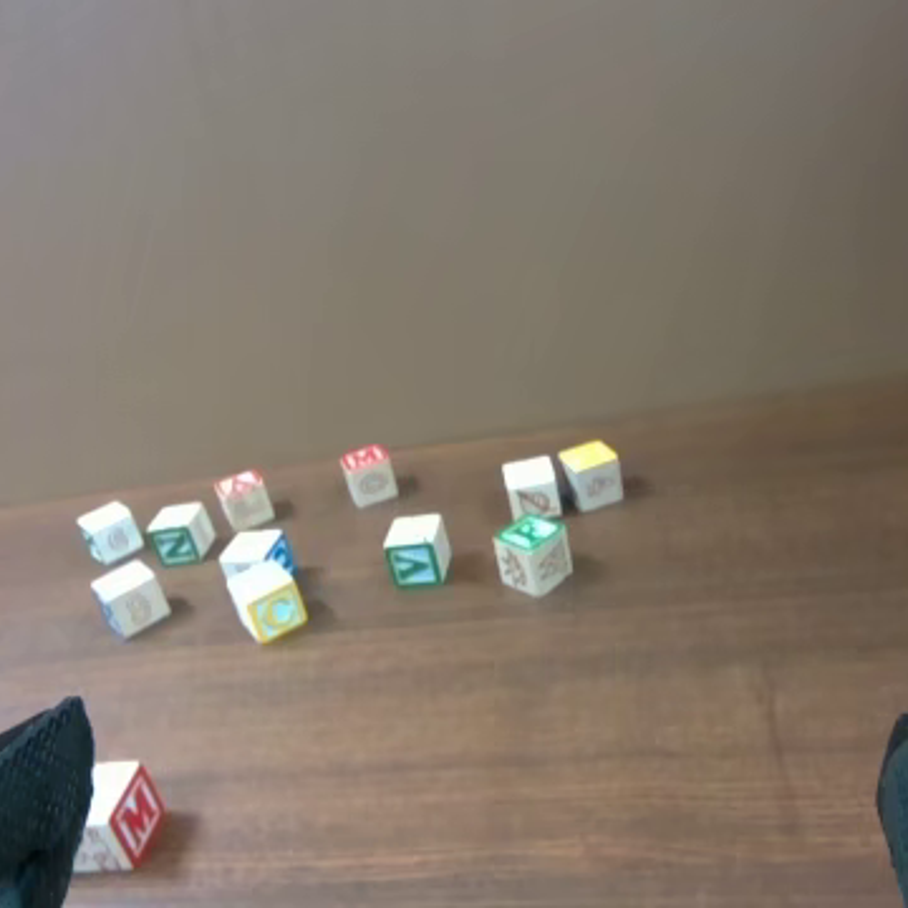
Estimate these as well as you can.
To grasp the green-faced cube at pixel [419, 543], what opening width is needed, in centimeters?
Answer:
3.7 centimeters
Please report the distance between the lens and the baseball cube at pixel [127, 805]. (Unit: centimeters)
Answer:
32.4 centimeters
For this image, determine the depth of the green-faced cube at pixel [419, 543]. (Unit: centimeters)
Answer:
45.9 centimeters
